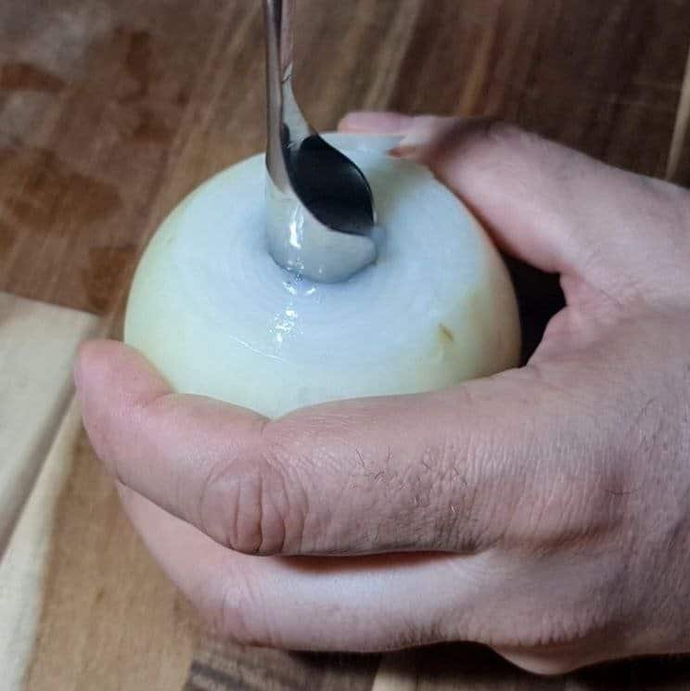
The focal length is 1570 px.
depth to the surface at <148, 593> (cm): 38.0
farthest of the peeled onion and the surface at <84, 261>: surface at <84, 261>
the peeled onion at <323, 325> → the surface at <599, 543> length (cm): 7.3
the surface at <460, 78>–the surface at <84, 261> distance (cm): 12.5
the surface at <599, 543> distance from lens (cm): 32.1
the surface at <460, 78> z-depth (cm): 46.6
